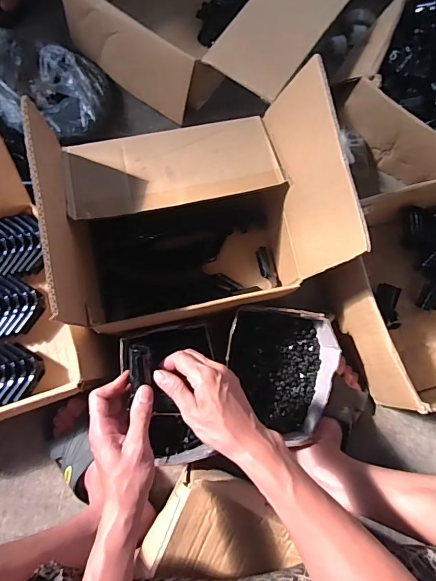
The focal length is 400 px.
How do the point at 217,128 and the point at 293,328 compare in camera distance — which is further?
the point at 293,328

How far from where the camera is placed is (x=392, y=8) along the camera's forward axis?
0.70 metres

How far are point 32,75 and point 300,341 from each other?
2.301 ft

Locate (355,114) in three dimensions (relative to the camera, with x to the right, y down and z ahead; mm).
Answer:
(244, -313, 718)

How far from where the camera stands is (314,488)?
398 millimetres

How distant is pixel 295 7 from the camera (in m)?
0.64

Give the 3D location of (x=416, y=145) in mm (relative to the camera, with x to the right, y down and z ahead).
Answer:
(340, -249, 693)

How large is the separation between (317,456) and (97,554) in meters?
0.33

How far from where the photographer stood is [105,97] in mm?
748

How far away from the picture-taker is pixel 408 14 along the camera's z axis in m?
0.70

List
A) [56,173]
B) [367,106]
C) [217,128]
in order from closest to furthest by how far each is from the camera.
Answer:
1. [56,173]
2. [217,128]
3. [367,106]

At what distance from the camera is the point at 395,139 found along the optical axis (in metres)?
0.70

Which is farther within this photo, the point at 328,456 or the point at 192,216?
the point at 192,216

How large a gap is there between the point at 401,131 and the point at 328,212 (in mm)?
287

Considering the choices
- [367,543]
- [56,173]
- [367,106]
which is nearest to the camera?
[367,543]

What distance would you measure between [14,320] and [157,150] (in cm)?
32.4

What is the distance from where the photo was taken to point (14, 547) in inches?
18.11

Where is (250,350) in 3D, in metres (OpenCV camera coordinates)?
(0.056, 0.102, 0.691)

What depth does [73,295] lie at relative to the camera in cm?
50.8

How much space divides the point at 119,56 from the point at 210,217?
324mm

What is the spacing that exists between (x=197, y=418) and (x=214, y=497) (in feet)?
0.64

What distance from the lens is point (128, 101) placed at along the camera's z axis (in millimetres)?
770

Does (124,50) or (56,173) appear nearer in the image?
(56,173)
